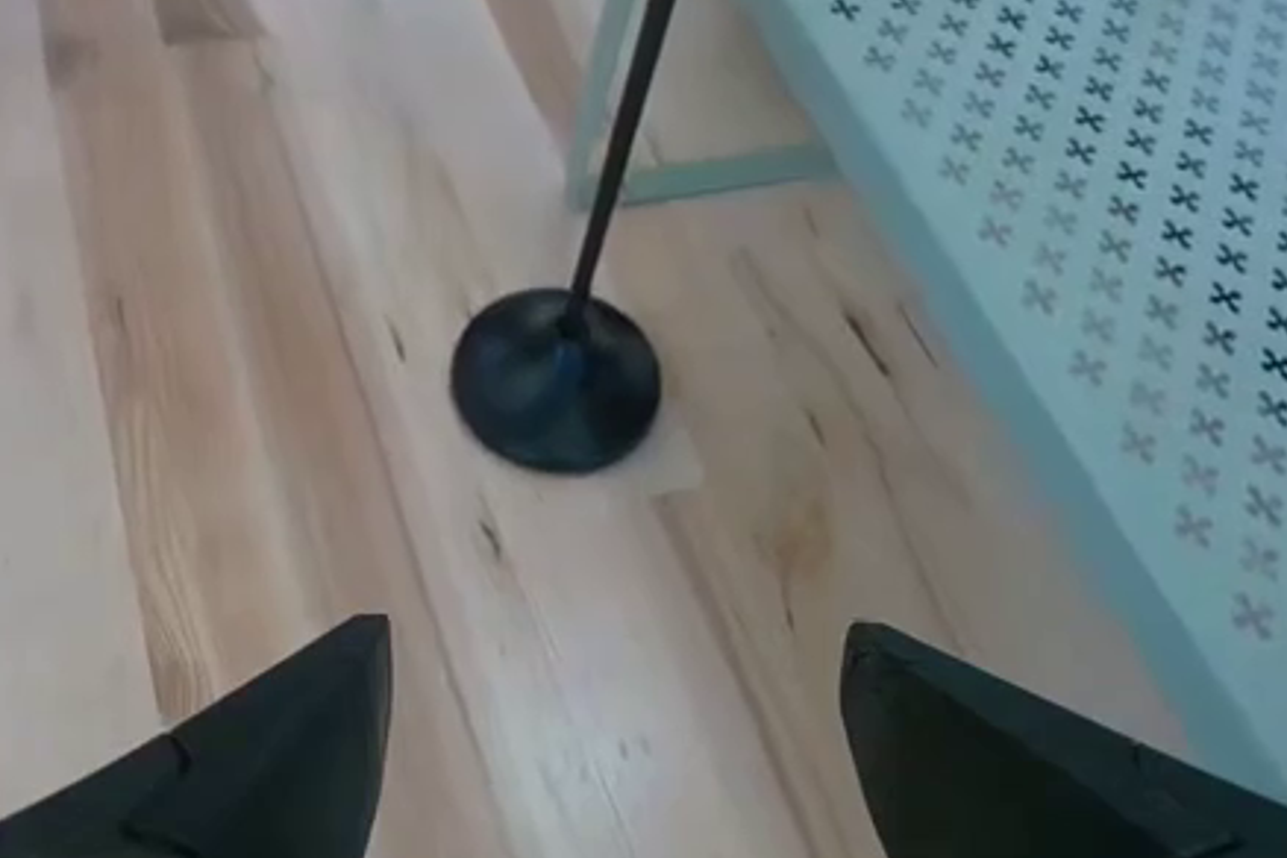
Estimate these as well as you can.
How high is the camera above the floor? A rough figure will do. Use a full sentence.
The camera is 26 centimeters above the floor.

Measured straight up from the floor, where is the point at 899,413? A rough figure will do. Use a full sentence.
Relative to the floor, the height of the point at 899,413 is 0 centimeters.

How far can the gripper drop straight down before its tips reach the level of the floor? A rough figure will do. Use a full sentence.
The fingertips are 15 centimeters off the floor.

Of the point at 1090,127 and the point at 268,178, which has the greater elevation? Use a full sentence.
The one that's higher is the point at 1090,127.

